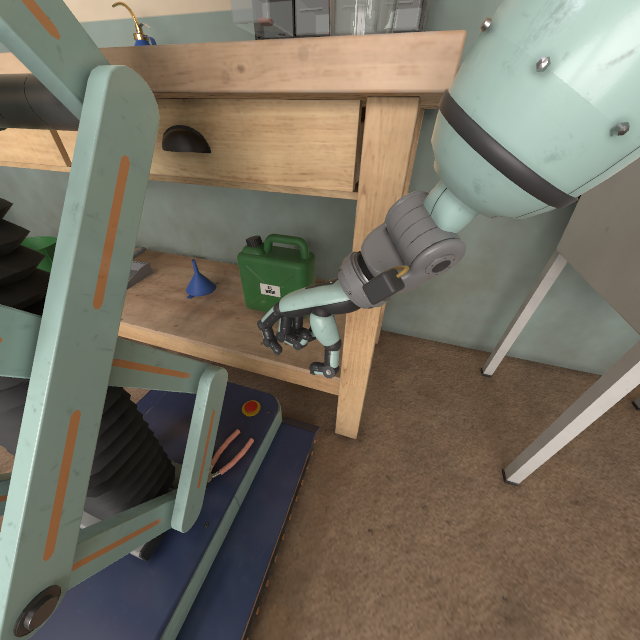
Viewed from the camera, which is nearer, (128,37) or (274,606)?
(274,606)

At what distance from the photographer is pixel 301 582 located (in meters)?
0.584

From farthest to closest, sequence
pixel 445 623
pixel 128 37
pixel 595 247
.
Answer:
pixel 128 37, pixel 595 247, pixel 445 623

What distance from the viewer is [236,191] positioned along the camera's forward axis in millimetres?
1109

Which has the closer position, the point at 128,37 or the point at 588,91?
the point at 588,91

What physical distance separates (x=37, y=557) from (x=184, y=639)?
0.359 metres

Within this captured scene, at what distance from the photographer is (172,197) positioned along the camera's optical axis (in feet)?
4.001

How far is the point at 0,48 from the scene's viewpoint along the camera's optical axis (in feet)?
3.510

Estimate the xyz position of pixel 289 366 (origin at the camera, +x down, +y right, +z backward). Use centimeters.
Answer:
(13.2, -8.6, -76.2)

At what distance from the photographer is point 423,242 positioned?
228 millimetres

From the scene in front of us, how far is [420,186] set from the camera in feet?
2.950

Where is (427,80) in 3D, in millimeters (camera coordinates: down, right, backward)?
(-269, 121, -302)

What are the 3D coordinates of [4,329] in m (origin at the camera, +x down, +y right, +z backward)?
(0.007, -0.241, -0.206)

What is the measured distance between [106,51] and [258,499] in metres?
0.823

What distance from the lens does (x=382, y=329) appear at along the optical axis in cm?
128.0

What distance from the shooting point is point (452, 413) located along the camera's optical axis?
0.926 metres

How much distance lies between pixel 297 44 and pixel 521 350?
1.268m

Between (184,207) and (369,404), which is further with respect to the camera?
(184,207)

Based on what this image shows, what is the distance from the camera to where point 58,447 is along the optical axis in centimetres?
23.5

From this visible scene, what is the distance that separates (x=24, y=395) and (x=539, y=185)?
448mm

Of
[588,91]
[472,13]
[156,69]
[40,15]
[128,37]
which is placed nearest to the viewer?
[588,91]

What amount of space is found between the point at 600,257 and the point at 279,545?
95.4 cm

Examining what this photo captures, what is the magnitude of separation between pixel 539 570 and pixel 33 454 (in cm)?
94.1
